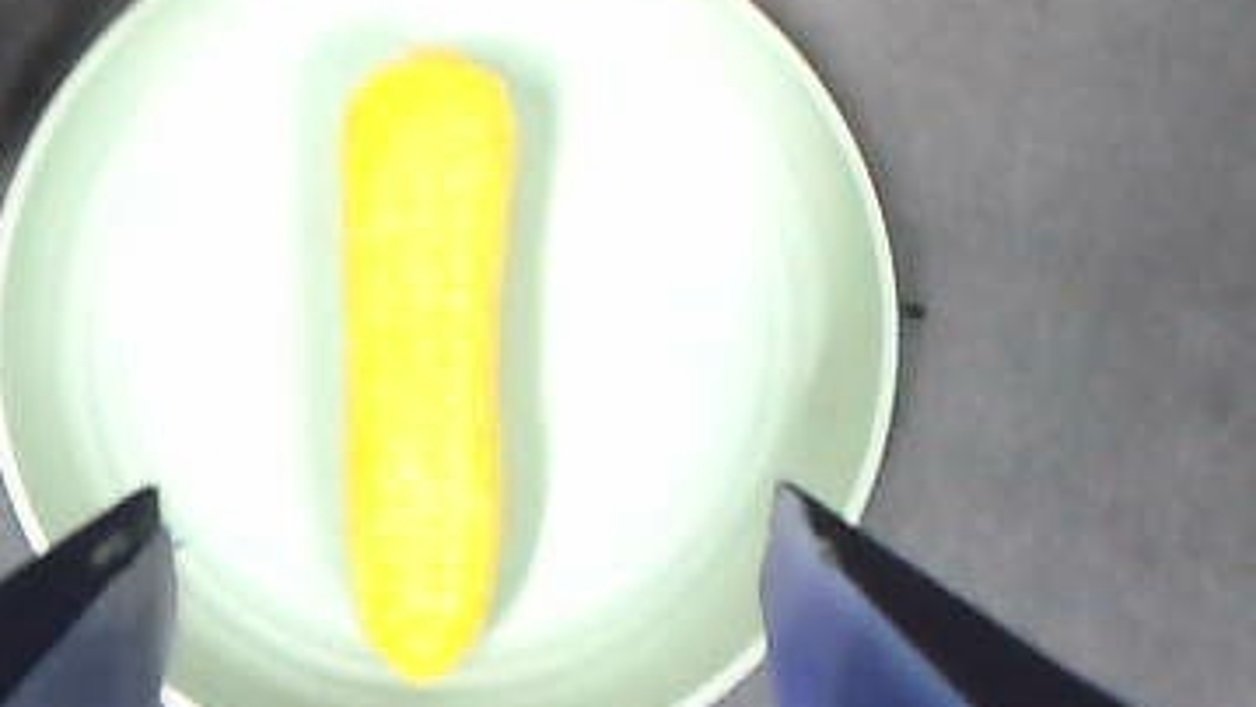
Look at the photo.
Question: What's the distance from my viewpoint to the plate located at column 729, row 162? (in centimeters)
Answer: 37.1 cm

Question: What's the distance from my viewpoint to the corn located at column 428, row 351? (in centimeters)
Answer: 33.0 cm

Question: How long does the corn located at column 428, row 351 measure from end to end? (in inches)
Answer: 5.3 in

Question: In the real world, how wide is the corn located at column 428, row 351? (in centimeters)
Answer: 3.3 cm

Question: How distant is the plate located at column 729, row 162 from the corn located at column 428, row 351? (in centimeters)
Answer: 9.1 cm

